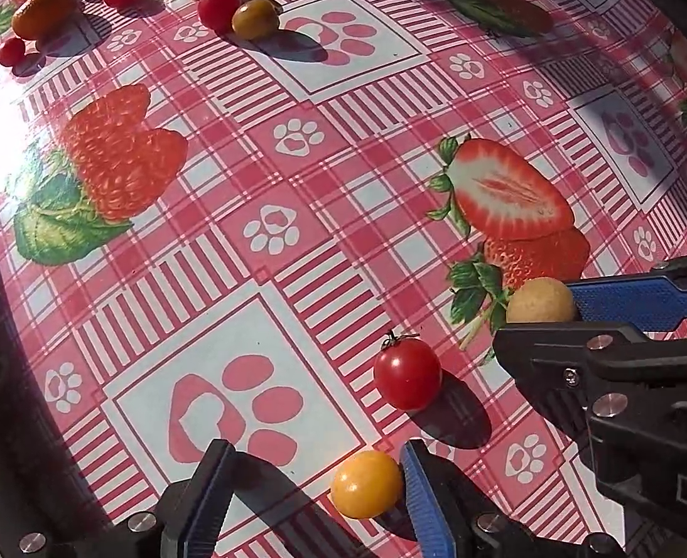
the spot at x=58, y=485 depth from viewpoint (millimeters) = 100
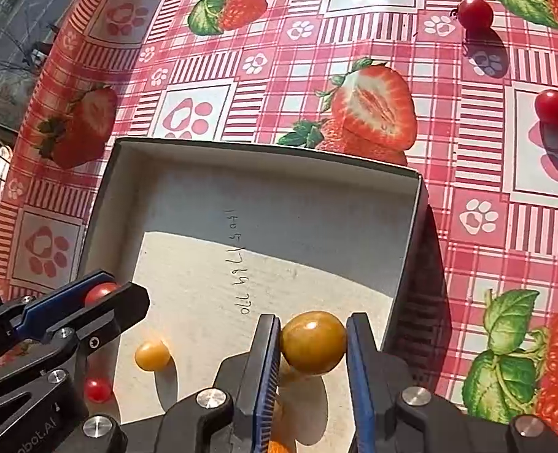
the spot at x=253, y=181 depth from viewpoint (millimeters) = 223
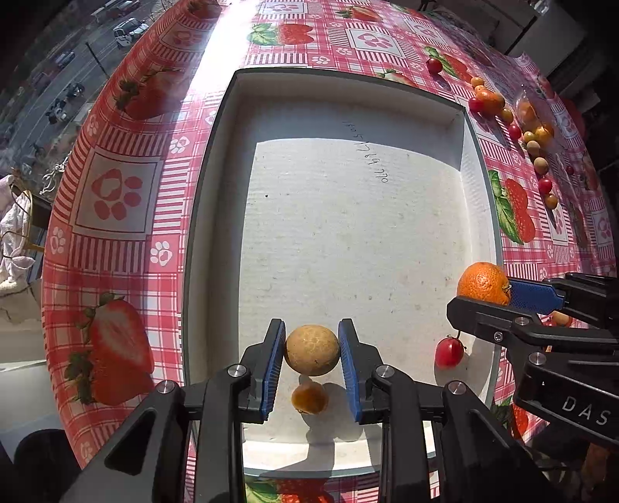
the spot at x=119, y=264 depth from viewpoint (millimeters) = 134
